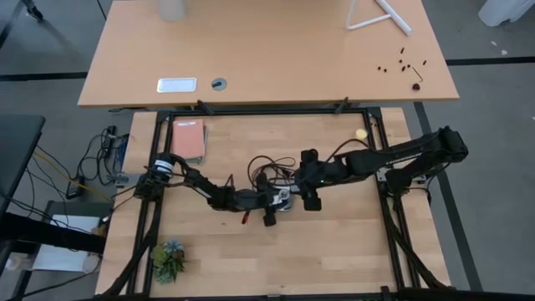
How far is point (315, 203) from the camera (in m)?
0.794
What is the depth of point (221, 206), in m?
0.879
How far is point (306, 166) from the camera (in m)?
0.828
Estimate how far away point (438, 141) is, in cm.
65.2
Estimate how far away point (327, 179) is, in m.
0.694
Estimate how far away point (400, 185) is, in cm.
88.5
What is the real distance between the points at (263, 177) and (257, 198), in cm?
8.3
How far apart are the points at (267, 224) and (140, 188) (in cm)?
44.3
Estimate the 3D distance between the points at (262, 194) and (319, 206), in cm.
19.4
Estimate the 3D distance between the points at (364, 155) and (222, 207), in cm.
46.9
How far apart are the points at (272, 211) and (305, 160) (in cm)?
23.1
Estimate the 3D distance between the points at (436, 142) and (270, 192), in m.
0.496
